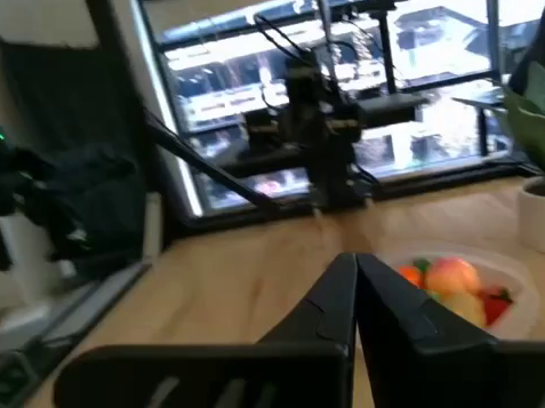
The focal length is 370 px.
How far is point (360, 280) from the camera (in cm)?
8.8
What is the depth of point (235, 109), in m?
2.82
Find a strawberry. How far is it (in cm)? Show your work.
Position in the image: (495, 297)
Edge pixels: (484, 308), (511, 299)
Size in pixels = √((511 − 484)² + (308 − 299)²) = 28 px
Real size ≈ 2.8 cm
Distance = focal length × real size / size in pixels = 370 × 2.8 / 28 = 37.0 cm
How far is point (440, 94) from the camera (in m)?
2.61
